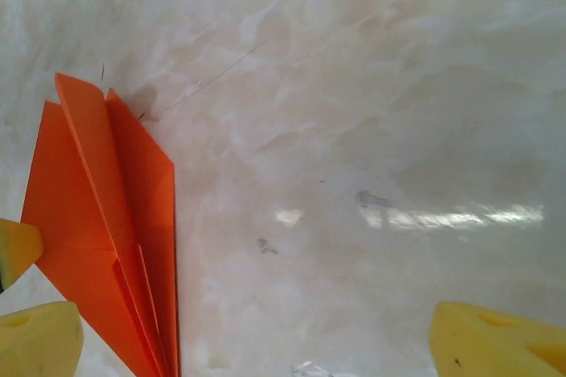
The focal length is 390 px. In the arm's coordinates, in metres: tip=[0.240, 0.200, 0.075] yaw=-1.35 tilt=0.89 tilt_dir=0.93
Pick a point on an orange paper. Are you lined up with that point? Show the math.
Orange paper: at (99, 197)
Spot straight below the gripper: (371, 292)
Error right in the picture ≈ -0.137 m
Error up in the picture ≈ 0.043 m
Picture right, in the arm's axes = (cos(yaw), sin(yaw)) = (cos(-1.35), sin(-1.35)) = (0.219, -0.976)
Picture up, in the arm's axes = (-sin(yaw), cos(yaw)) = (0.976, 0.219)
Move = error right × picture right + error up × picture up = -0.137 × (0.219, -0.976) + 0.043 × (0.976, 0.219) = (0.012, 0.143) m
New position = tip + move = (0.240, 0.200) + (0.012, 0.143) = (0.252, 0.343) m
Length of the move = √(0.012² + 0.143²) = 0.144 m
Lined up (within 0.02 m)? 0.144 ≥ 0.02, so no
